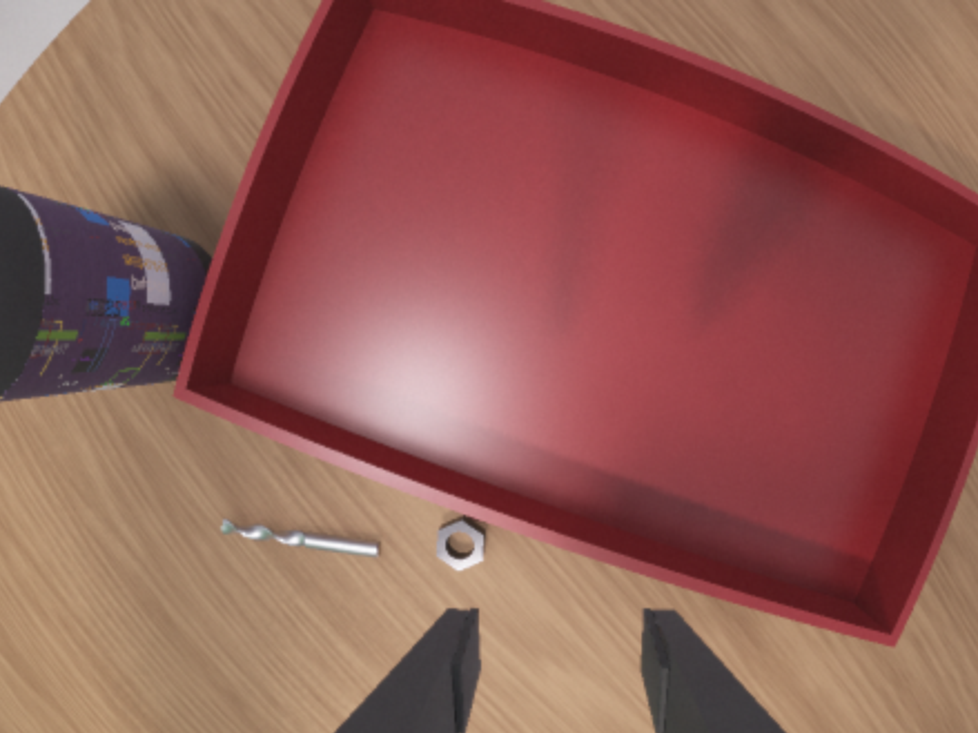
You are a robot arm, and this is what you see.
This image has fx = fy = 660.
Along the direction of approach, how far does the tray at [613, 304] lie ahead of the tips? Approximately 0.132 m.
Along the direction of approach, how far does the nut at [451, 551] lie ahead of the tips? Approximately 0.128 m.
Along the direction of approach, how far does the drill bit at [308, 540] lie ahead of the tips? Approximately 0.124 m.
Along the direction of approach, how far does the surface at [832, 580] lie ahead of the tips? Approximately 0.133 m.
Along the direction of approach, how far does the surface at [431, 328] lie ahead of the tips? Approximately 0.131 m.
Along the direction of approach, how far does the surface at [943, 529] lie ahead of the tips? Approximately 0.095 m.
